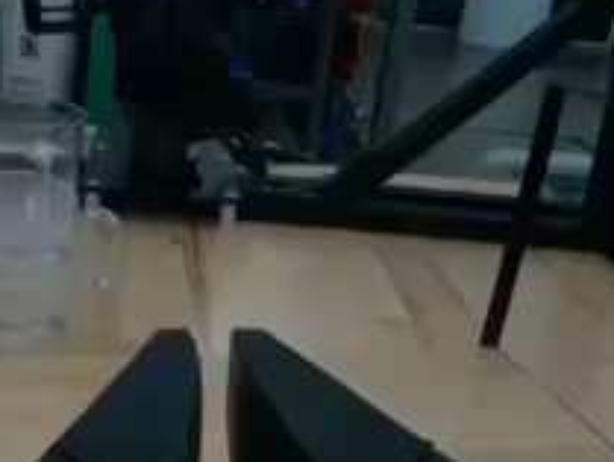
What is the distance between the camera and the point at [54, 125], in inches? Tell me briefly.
The distance from the camera to the point at [54, 125] is 18.7 in.

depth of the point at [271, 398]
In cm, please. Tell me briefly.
The point at [271, 398] sits 8.7 cm from the camera.

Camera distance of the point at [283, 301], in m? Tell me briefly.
From the viewpoint of this photo, the point at [283, 301] is 0.637 m away.

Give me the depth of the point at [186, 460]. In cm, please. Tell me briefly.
From the viewpoint of this photo, the point at [186, 460] is 7.5 cm away.

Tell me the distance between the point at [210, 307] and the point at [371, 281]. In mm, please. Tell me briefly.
The straight-line distance between the point at [210, 307] and the point at [371, 281] is 139 mm.

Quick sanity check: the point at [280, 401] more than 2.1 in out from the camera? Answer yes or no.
yes

